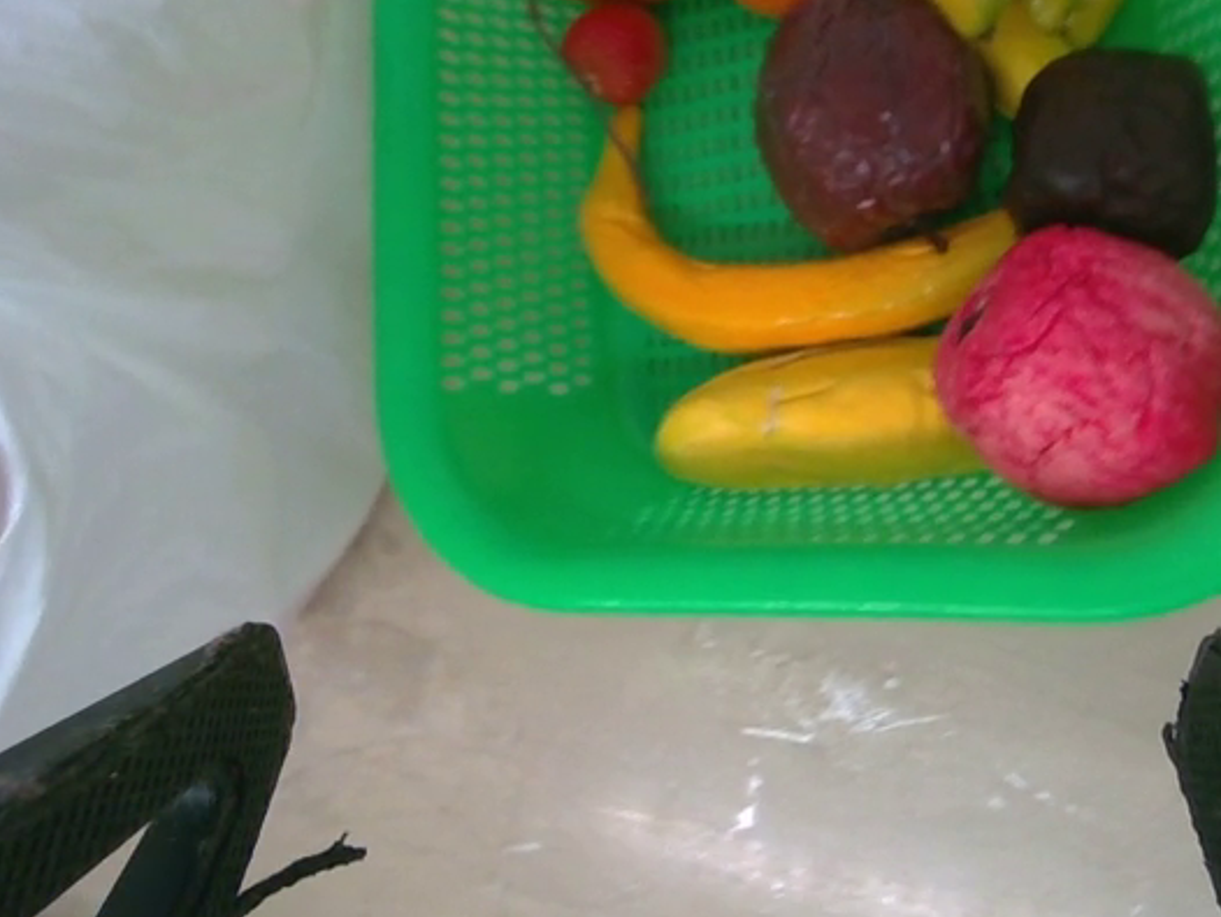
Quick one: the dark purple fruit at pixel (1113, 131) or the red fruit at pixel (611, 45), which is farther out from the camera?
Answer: red fruit
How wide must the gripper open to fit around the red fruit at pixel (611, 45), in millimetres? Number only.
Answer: 34
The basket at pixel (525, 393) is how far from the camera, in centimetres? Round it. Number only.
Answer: 30
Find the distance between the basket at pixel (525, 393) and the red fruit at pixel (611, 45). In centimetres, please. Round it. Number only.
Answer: 12
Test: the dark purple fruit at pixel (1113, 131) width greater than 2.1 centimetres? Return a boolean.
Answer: True
